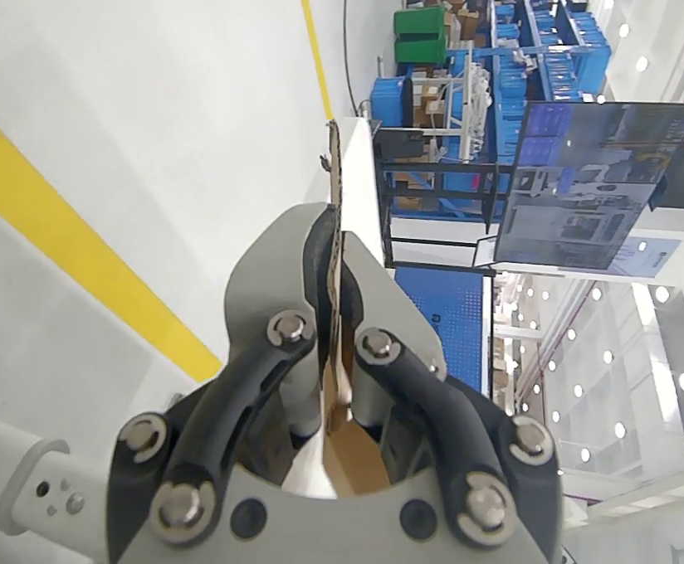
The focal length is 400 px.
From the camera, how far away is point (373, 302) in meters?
0.105

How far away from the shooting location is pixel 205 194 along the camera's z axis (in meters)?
1.154

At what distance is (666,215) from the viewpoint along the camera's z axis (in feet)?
9.471

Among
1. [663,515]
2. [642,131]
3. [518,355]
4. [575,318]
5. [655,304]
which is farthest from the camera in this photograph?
[518,355]

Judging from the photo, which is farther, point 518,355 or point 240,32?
point 518,355

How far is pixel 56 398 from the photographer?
0.761 metres

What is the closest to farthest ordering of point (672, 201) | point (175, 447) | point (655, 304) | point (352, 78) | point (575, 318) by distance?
point (175, 447) → point (352, 78) → point (672, 201) → point (655, 304) → point (575, 318)

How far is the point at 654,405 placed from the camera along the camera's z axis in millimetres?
5190

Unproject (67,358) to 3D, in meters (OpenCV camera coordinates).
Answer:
(-0.539, 0.152, 0.778)

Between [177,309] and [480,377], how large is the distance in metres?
3.090

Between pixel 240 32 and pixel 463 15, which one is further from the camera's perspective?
pixel 463 15

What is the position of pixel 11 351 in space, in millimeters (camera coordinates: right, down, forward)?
(-564, 120, 664)

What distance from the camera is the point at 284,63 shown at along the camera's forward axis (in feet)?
5.055

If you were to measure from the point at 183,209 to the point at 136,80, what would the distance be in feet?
1.126

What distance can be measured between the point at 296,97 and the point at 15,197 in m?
1.293

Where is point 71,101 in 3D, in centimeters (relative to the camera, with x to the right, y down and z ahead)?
(-52.0, -34.4, 70.9)

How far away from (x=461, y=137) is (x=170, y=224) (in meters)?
2.407

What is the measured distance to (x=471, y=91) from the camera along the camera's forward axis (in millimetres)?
2814

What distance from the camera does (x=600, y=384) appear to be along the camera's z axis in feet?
21.537

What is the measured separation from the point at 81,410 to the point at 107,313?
0.653ft

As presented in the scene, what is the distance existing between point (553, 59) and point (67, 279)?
4679 mm

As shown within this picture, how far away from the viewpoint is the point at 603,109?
1.966 metres

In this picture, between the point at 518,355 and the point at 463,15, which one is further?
the point at 518,355
